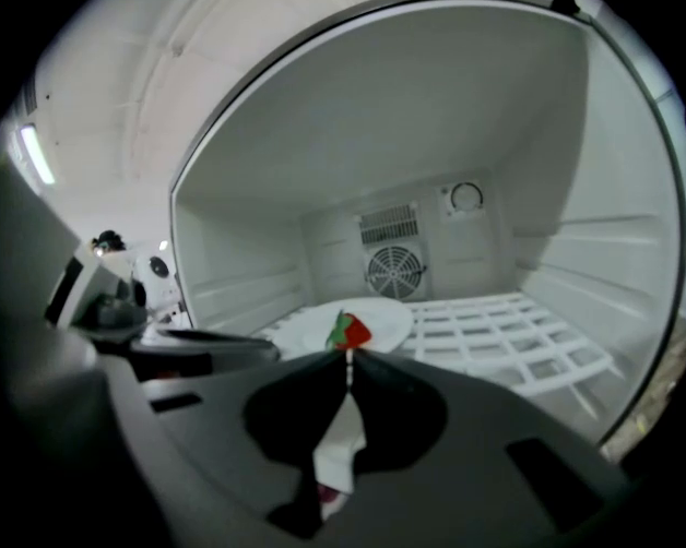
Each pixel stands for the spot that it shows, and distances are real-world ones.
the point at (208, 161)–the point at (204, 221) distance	84 millimeters
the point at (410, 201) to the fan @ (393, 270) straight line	102 millimeters
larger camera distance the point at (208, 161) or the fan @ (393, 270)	the fan @ (393, 270)
